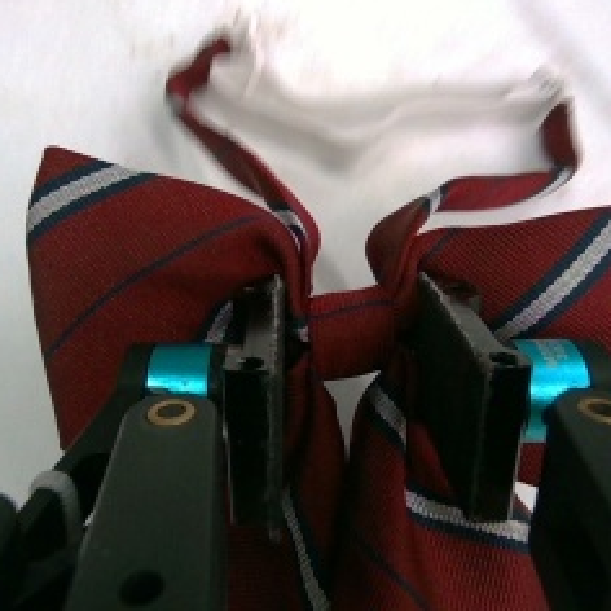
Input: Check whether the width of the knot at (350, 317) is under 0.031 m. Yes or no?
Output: Yes.
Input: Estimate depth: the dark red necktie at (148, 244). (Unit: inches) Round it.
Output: 4 in.
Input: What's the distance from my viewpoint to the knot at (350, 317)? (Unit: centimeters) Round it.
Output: 10 cm.
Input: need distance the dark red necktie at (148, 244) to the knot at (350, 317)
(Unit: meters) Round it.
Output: 0.04 m.
